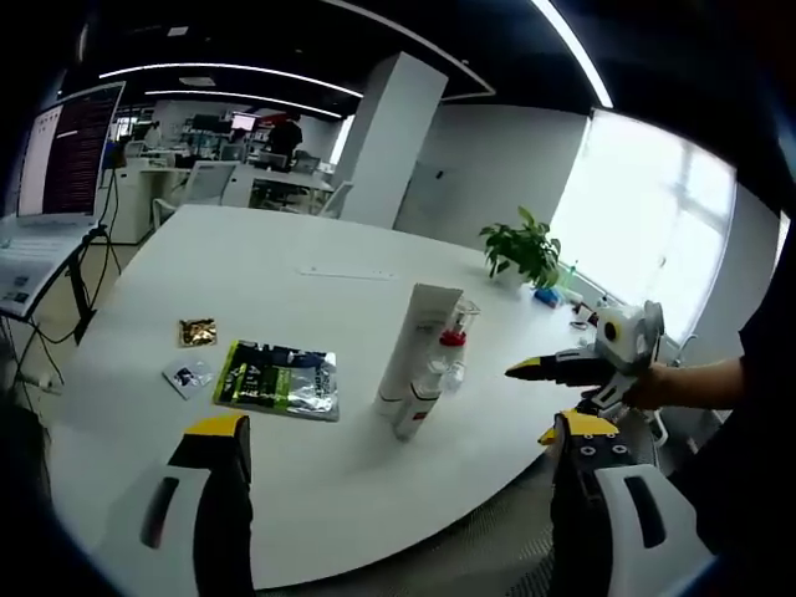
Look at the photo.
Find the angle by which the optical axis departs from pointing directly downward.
65 degrees.

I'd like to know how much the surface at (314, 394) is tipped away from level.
1 degree.

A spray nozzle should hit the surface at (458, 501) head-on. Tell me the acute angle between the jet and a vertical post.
0 degrees.

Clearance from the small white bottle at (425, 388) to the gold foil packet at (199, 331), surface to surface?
0.28 meters.

